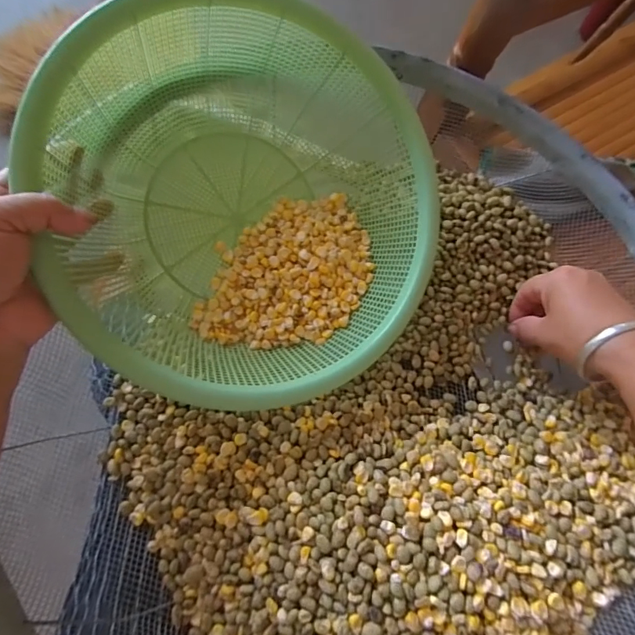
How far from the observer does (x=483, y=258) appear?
1.276ft

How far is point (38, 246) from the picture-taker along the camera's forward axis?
22.9 cm

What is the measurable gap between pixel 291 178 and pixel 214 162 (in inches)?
2.83

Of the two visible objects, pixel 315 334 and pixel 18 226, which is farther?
pixel 315 334

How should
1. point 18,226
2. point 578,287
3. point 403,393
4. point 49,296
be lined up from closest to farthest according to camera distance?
point 18,226 < point 49,296 < point 578,287 < point 403,393

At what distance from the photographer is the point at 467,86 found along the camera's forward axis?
367 millimetres

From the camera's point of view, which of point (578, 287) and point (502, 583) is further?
point (578, 287)

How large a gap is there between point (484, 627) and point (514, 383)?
0.183 metres

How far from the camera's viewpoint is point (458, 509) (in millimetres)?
295

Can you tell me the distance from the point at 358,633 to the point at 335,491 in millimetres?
80

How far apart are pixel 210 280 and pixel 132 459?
0.512ft

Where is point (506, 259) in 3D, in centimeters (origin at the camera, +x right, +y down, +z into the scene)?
(17.7, -5.5, 39.4)

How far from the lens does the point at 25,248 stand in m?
0.222

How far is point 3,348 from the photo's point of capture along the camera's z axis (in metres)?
0.220

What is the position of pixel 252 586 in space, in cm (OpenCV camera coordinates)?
(-4.4, 17.8, 28.5)

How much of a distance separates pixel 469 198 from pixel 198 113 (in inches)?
10.17

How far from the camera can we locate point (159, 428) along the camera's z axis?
333mm

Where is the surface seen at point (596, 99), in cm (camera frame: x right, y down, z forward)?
(38.0, -29.9, 56.5)

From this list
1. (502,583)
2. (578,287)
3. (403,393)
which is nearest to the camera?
(502,583)

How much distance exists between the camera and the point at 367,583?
0.894ft

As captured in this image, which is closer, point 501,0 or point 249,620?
point 249,620

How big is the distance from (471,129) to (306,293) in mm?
326

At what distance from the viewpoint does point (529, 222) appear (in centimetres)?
39.7
